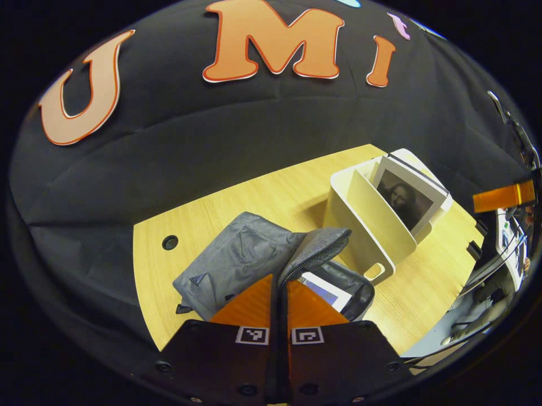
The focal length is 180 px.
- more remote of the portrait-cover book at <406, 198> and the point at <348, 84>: the point at <348, 84>
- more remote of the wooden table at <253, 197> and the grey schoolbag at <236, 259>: the wooden table
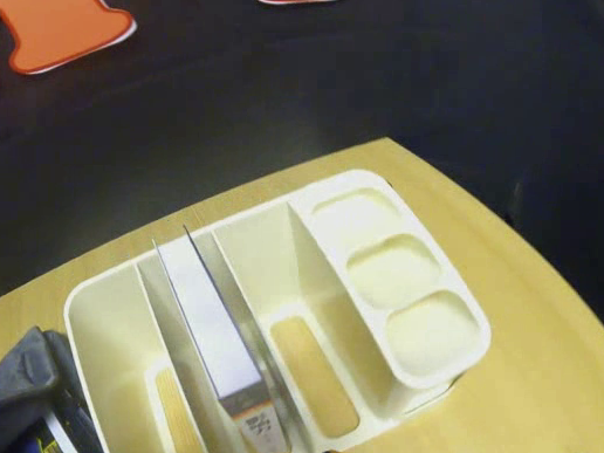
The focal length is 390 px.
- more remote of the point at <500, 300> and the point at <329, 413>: the point at <500, 300>
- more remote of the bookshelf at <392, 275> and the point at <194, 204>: the point at <194, 204>
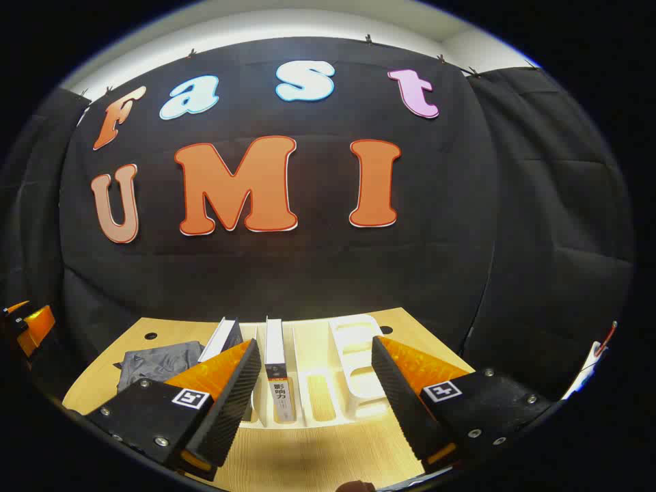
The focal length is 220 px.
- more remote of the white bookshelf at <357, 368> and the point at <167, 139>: the point at <167, 139>
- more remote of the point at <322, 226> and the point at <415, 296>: the point at <415, 296>
